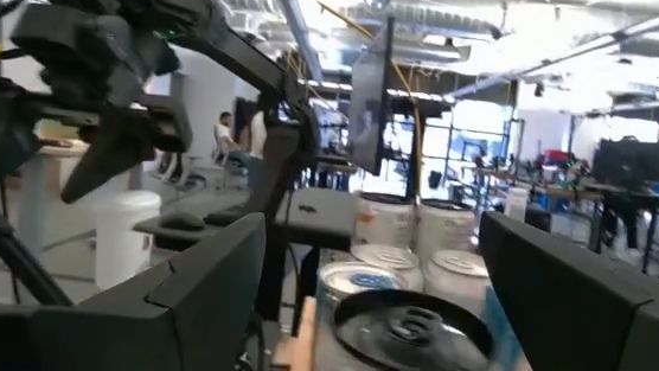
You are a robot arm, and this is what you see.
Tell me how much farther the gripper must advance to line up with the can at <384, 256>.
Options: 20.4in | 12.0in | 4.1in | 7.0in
7.0in
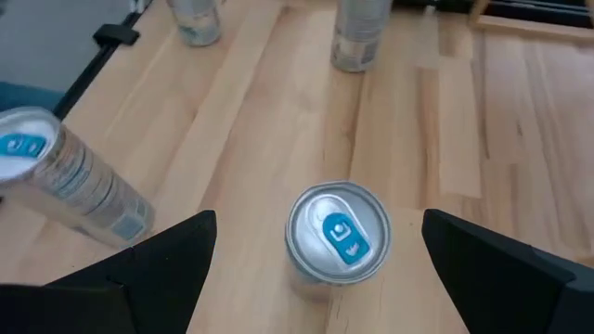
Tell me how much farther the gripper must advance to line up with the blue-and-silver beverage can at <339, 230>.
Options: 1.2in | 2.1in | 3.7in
1.2in
